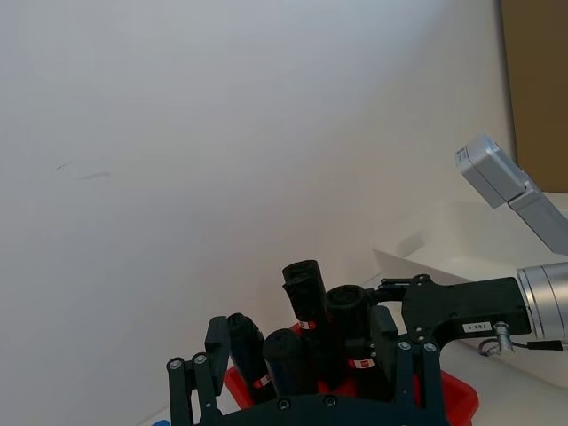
**Question:** Give the depth of the point at (445, 231) relative to the camera. (in centimeters) Number only.
**Answer:** 61.1

**Question:** Does the camera see the point at (375, 130) from a shorter distance than the point at (192, 193)?
**Answer:** No.

**Question:** Distance from camera to the point at (183, 344): does it exceed 100 cm?
**Answer:** No.

**Question:** In terms of distance from the camera, does the point at (449, 64) exceed the point at (291, 236)?
**Answer:** Yes.

**Question:** Checking: how far is the point at (467, 36) from my camera right now in centimeters? Number only.
**Answer:** 69.7

**Question:** What is the direct line distance between the point at (467, 36) and the point at (449, 64) in centimeters? Number only.
**Answer:** 7.4

